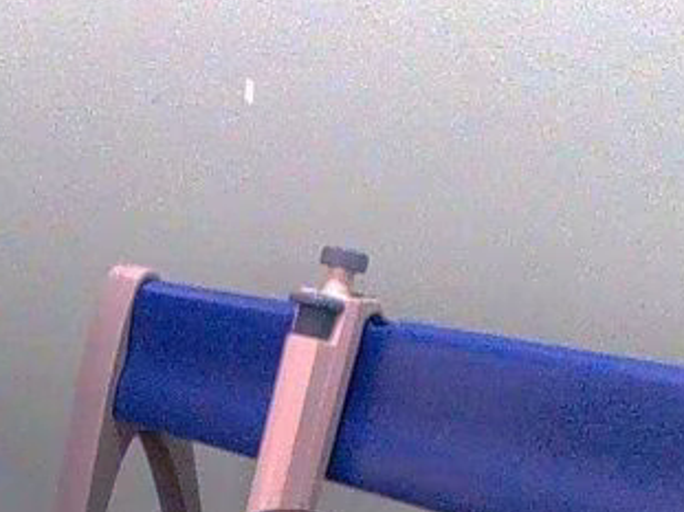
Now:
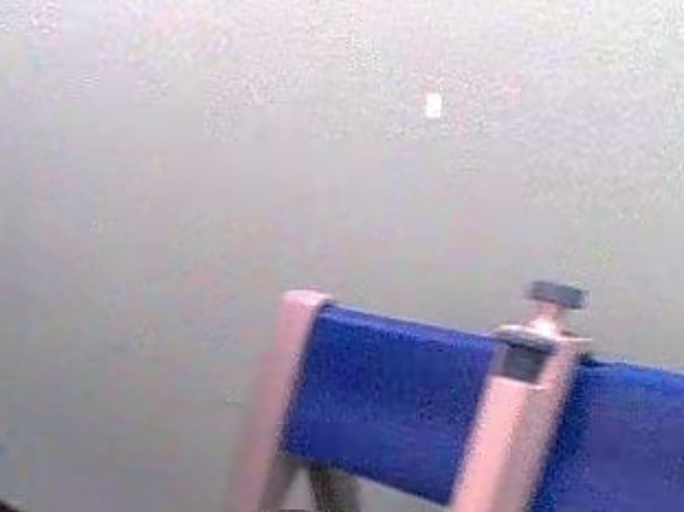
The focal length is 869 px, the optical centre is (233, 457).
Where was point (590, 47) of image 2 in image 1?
[379, 42]
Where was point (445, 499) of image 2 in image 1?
[255, 453]
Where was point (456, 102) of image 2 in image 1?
[270, 88]
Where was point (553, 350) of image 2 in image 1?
[342, 309]
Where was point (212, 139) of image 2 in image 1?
[46, 126]
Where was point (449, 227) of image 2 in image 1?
[267, 208]
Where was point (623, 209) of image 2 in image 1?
[414, 190]
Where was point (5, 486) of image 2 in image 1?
out of view
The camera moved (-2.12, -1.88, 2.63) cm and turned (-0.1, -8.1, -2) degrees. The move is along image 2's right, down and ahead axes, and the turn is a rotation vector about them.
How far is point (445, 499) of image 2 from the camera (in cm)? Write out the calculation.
Match in image 1: (255, 453)
Lens distortion: small
Without the rotation = (255, 453) rotated by (0.1, 8.1, 2) degrees = (379, 454)
Parallax in x = 379 − 445 = -66 px
Pixels from centre = 379 − 233 = 146 px
Depth = (focal length × move right − pixels from centre × move ahead) / parallax = (869 × (-2.12) − 146 × 2.63) / (-66) = (-1842.28 − 383.98) / (-66) = -2226.26 / (-66) = 33.7 cm
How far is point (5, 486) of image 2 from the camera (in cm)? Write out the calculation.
Match in image 1: out of view, so can't triangulate
Estimated depth ≈ 84.9 cm
